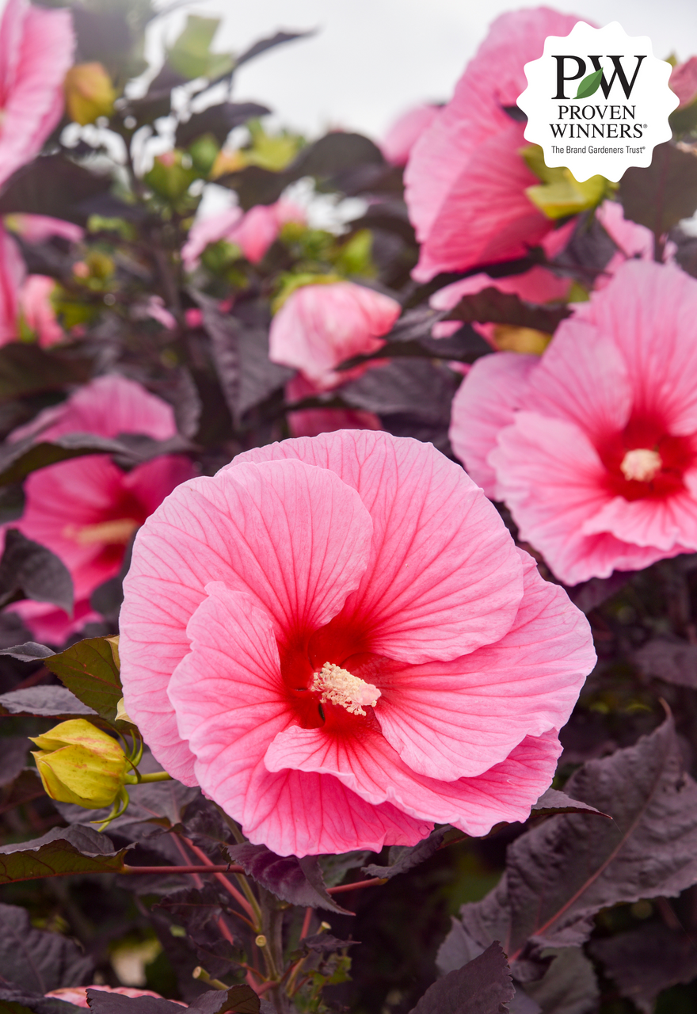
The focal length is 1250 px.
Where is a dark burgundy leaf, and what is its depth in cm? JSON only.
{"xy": [285, 875], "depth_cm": 48.4}
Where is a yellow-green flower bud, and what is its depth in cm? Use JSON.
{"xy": [80, 764], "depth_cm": 51.2}
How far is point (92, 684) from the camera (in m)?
0.523
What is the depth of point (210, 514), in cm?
49.6
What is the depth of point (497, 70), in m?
0.716
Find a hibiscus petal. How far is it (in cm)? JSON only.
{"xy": [245, 553], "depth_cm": 50.2}
